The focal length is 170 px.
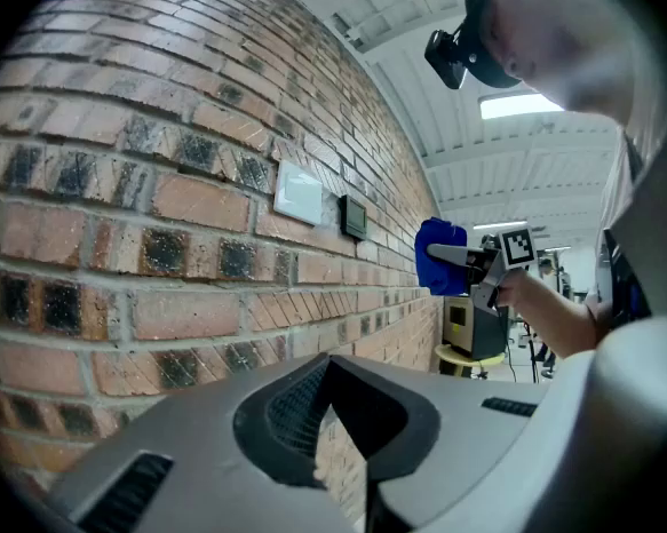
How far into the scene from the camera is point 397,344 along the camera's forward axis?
0.517 m

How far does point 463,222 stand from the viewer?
2699 mm

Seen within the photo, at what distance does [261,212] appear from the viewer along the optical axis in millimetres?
211

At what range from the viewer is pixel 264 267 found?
0.212m

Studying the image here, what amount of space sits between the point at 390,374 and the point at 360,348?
1.025 ft

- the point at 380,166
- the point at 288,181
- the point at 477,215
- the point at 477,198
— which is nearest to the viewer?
the point at 288,181

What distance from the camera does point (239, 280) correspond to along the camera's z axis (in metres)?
0.187

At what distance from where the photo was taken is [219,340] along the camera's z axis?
163 mm

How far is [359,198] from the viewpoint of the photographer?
38.2cm

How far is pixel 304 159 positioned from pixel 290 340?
294 mm

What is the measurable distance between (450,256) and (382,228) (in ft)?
0.692

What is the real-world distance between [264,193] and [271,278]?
116 mm

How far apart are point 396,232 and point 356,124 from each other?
342 mm

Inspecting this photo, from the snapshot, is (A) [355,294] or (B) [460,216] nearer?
(A) [355,294]

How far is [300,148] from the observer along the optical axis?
10.29 inches

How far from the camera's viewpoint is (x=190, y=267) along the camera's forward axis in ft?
0.484

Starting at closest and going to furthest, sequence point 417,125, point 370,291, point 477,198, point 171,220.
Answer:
1. point 171,220
2. point 370,291
3. point 417,125
4. point 477,198

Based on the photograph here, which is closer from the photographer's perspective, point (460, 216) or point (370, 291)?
point (370, 291)

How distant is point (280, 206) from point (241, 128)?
0.422 ft

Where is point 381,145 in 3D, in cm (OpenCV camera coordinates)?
(16.7, -41.3, 51.6)

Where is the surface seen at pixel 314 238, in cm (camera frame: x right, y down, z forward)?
(-3.1, -4.6, 27.5)

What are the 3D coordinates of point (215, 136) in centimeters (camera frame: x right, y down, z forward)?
(-14.6, -16.6, 16.1)

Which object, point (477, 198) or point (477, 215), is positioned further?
point (477, 215)
